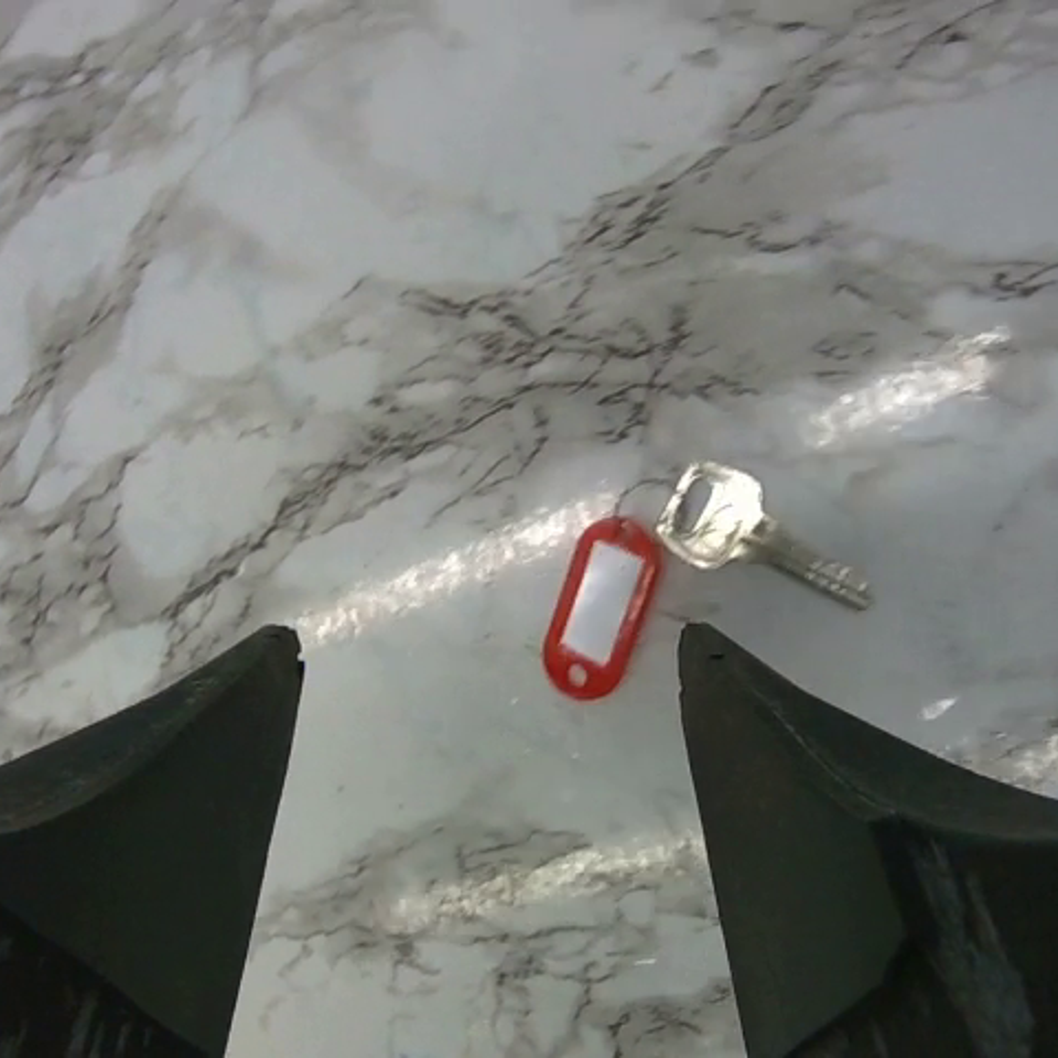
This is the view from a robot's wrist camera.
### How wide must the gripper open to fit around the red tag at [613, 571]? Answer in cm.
It's about 2.2 centimeters across.

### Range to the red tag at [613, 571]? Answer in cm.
That's 22.1 centimeters.

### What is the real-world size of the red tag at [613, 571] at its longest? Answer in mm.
48 millimeters end to end.

